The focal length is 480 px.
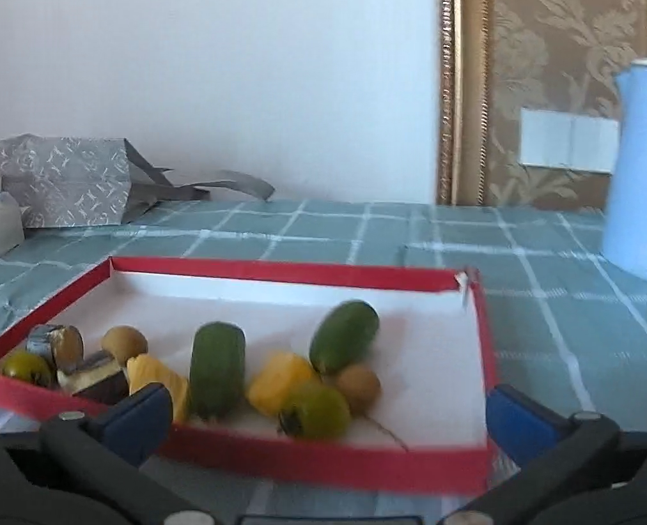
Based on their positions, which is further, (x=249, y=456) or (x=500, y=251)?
(x=500, y=251)

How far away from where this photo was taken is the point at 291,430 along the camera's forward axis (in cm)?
21.9

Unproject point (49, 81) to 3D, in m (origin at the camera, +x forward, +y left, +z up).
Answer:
(0.852, 0.590, 0.393)

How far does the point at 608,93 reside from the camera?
627 mm

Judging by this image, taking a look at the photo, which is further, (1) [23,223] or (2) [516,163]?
(2) [516,163]

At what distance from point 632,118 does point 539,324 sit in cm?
27.1

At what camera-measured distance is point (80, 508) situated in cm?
5.4

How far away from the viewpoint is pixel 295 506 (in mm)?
198

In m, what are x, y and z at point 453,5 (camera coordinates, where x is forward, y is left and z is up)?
(0.617, -0.191, 0.384)

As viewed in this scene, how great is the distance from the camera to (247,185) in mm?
676

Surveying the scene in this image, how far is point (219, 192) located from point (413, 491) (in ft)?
1.93

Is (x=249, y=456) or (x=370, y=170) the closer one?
(x=249, y=456)

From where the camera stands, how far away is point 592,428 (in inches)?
3.04

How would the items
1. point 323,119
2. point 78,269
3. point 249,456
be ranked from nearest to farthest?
point 249,456 → point 78,269 → point 323,119

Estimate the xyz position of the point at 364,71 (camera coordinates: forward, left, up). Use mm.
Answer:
(769, -68, 327)

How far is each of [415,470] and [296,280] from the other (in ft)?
0.69

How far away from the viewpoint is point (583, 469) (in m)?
0.07

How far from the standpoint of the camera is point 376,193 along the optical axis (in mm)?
841

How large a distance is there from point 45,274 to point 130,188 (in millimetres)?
181

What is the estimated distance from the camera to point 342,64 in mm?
770

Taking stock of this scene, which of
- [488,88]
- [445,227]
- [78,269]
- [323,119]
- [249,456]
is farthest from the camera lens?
[323,119]

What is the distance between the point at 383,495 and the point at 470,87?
2.036 feet

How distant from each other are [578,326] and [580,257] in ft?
0.54
